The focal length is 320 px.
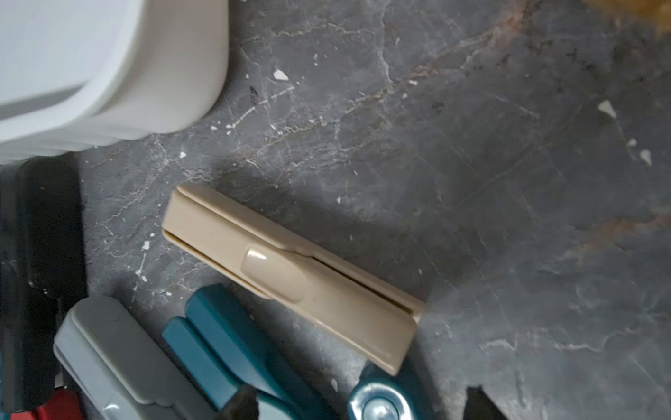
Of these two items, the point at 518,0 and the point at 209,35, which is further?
the point at 209,35

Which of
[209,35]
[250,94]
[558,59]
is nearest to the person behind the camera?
[558,59]

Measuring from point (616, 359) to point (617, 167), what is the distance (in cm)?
7.8

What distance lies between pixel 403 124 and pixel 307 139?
5.3cm

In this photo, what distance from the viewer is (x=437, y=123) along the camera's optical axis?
0.510 feet

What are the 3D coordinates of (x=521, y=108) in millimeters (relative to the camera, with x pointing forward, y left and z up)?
(142, -87, 44)

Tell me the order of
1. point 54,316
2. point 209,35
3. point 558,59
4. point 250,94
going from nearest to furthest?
1. point 558,59
2. point 209,35
3. point 250,94
4. point 54,316

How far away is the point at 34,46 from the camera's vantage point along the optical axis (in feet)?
0.82

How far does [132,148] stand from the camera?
0.731ft

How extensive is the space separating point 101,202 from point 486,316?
25.0 cm

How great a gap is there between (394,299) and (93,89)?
0.14 metres

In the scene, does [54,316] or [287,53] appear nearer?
[287,53]

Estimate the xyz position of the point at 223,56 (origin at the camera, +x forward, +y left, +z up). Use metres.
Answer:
(0.181, 0.059, 0.077)

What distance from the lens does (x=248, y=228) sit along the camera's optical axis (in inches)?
6.07

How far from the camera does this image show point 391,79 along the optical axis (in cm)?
16.4

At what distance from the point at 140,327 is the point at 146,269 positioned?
34mm

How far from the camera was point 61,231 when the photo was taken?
0.738 ft

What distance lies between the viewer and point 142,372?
0.620ft

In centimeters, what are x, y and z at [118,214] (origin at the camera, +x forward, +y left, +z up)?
(22.6, 14.2, -0.3)

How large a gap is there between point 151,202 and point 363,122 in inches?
5.73

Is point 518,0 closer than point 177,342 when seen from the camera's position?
Yes

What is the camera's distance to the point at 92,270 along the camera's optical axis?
0.766 ft

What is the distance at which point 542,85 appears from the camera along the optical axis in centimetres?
13.9
